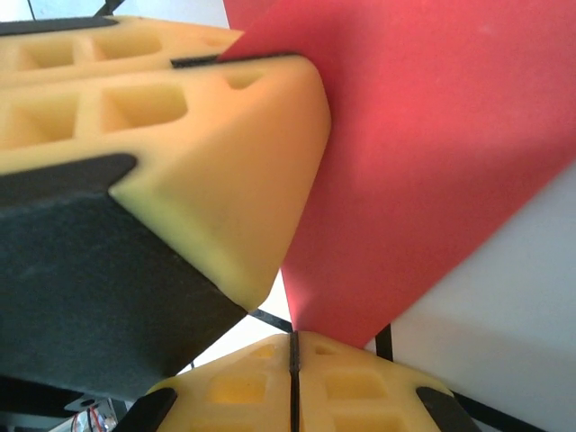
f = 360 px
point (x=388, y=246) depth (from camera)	0.066 meters
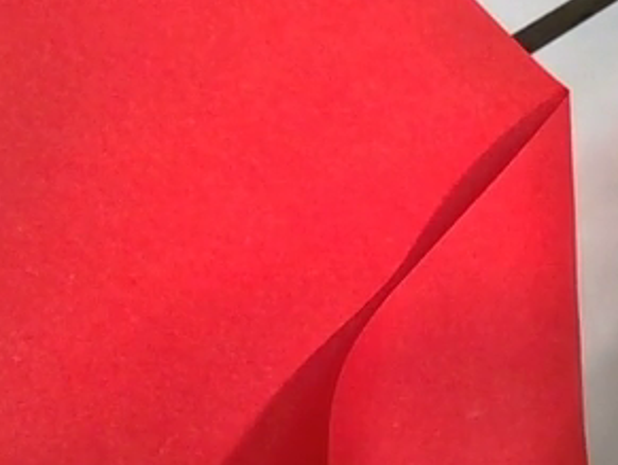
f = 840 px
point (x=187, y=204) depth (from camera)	0.102 meters
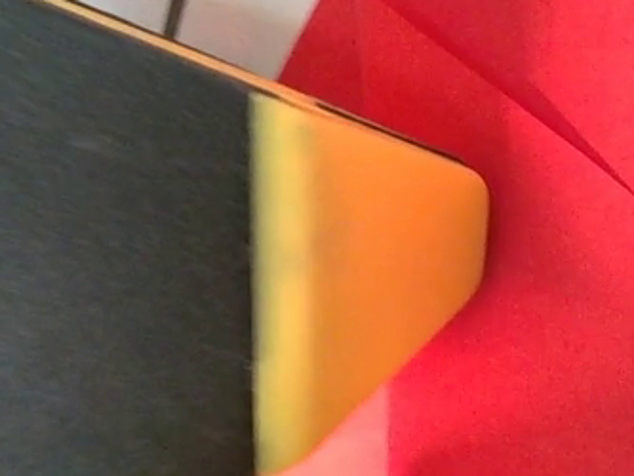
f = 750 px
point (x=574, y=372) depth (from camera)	0.091 meters
